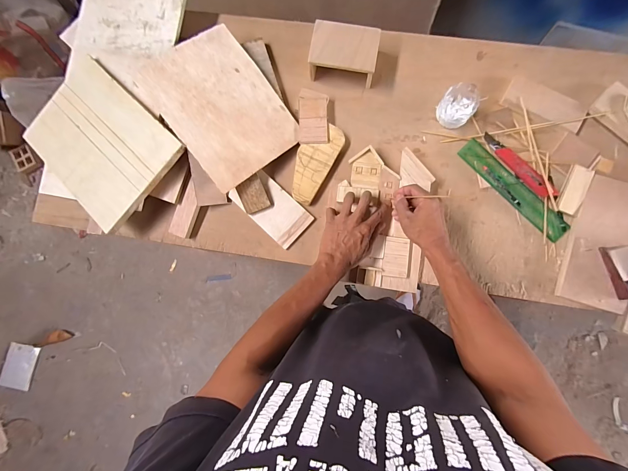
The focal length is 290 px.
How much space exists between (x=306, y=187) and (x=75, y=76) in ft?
1.771

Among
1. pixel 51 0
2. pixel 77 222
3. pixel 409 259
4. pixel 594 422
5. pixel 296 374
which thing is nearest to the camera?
pixel 296 374

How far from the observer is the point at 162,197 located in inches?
23.20

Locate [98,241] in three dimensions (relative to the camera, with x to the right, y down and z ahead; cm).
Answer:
(-103.1, 2.9, 140.3)

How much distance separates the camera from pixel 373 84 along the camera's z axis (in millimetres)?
625

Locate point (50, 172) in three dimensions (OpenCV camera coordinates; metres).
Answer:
(-0.553, -0.133, 0.615)

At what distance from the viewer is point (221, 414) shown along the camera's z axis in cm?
27.8

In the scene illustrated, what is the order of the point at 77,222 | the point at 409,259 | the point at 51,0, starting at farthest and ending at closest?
the point at 51,0 > the point at 77,222 > the point at 409,259

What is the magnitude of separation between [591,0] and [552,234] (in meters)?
0.674

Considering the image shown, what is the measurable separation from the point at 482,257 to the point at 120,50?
0.850 m

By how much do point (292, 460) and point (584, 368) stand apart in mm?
1640

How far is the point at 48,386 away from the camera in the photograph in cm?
130.8

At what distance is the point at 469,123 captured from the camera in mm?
604

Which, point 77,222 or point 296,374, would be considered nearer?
point 296,374

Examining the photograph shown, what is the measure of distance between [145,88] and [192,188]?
199mm

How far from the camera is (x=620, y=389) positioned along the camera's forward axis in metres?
1.253

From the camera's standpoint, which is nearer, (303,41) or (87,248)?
(303,41)

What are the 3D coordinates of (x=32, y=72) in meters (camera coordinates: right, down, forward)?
(-0.971, -0.563, 1.011)

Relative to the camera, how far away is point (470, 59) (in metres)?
0.617

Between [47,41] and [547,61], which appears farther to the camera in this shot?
[47,41]

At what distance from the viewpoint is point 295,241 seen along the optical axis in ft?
1.988

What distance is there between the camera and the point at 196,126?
0.565 meters

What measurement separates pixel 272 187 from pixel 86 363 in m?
1.349
